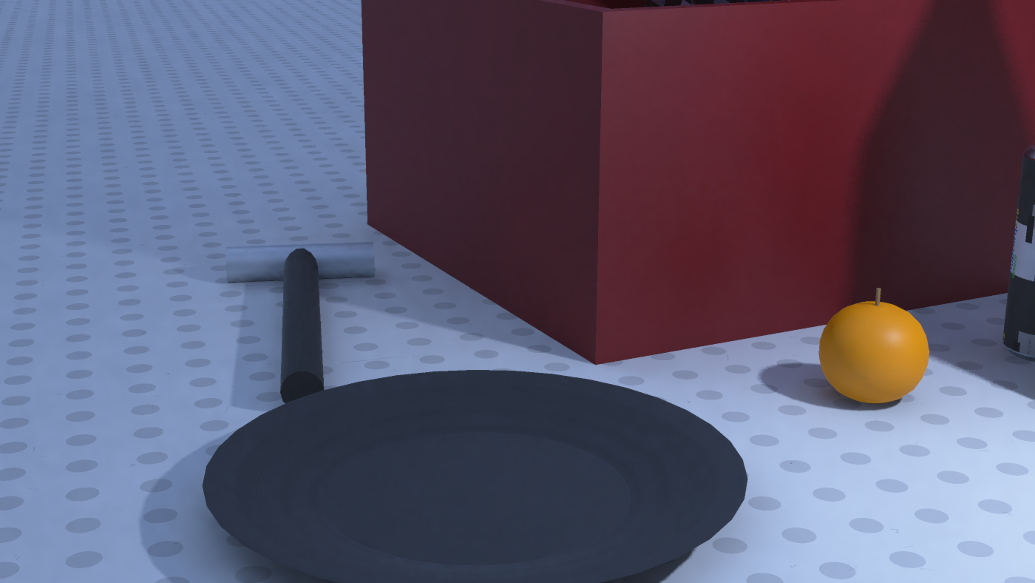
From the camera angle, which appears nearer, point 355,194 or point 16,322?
point 16,322

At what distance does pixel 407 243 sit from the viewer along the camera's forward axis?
3.766 feet

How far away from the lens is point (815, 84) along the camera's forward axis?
35.70 inches

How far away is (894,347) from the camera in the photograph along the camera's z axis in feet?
2.60

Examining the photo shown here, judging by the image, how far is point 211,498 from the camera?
2.144 feet

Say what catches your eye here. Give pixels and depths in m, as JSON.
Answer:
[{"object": "plate", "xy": [474, 480], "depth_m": 0.711}]

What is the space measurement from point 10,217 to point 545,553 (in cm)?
79.0

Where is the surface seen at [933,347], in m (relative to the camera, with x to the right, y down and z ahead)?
(0.273, 0.037, 0.921)

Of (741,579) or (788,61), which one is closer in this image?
(741,579)

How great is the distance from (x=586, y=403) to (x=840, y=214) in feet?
0.88

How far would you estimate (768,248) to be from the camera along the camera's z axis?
3.035ft

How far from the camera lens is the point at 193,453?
0.75 meters

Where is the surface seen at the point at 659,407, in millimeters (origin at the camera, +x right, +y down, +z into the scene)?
(78, 63, 768)

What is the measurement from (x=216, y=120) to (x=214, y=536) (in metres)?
1.13

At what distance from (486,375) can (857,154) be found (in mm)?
310

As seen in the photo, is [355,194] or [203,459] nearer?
[203,459]

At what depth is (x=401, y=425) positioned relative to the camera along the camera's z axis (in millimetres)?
770

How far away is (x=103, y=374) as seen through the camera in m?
0.87
